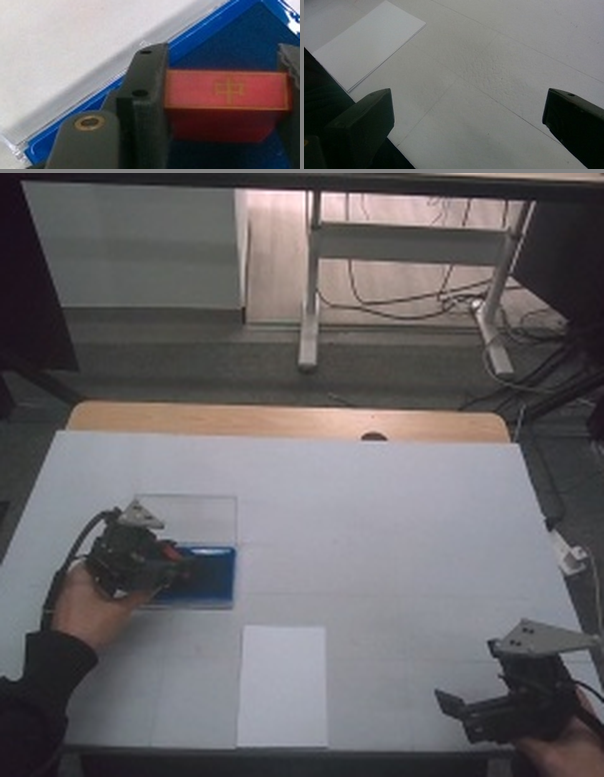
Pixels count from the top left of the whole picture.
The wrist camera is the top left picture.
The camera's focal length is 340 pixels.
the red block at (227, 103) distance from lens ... 9.5 cm.
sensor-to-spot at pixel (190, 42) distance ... 15.1 cm.
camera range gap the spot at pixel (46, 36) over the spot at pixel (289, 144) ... 8.5 cm.
